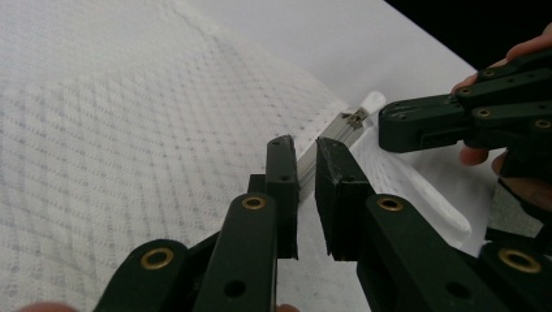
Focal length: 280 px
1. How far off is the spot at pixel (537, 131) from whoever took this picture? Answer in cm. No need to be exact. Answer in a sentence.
The spot at pixel (537, 131) is at a depth of 13 cm.
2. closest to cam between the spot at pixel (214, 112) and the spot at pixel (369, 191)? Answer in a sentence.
Between the spot at pixel (214, 112) and the spot at pixel (369, 191), the one closer to the camera is the spot at pixel (369, 191).
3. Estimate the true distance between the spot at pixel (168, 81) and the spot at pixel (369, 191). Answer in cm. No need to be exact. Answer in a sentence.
Measured in 3D, the distance from the spot at pixel (168, 81) to the spot at pixel (369, 191) is 14 cm.
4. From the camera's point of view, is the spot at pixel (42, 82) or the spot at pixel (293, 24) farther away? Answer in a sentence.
Looking at the spot at pixel (293, 24) and the spot at pixel (42, 82), the one further back is the spot at pixel (293, 24).
